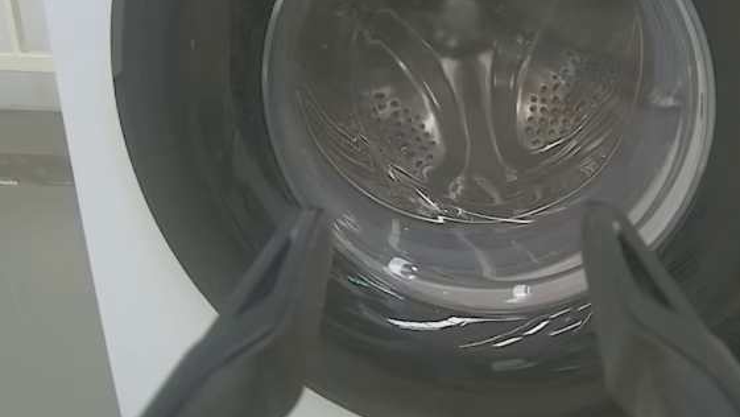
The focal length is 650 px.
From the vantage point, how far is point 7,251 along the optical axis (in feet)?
3.743

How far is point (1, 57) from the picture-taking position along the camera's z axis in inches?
50.06

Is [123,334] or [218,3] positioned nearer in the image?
[218,3]

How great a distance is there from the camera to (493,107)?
18.95 inches

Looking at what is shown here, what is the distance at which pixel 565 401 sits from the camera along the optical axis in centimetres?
47.6

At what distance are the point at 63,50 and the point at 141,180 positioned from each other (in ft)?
0.344

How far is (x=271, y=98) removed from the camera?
0.476 meters

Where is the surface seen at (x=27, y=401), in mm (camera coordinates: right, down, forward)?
(-405, 227, 852)

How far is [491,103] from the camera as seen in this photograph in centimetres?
48.0

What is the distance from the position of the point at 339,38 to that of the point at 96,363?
619 millimetres

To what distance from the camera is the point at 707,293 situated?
16.97 inches

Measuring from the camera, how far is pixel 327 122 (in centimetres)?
49.9

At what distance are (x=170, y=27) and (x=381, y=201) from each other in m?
0.205

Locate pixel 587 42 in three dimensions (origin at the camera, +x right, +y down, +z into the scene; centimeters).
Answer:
(15.5, -11.7, 43.8)

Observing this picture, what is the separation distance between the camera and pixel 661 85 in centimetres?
42.9

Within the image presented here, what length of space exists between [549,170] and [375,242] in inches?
5.86

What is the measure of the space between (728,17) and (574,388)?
28.1cm

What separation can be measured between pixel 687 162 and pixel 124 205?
1.369ft

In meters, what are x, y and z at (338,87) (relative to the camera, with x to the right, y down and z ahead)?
(-0.024, -0.091, 0.488)
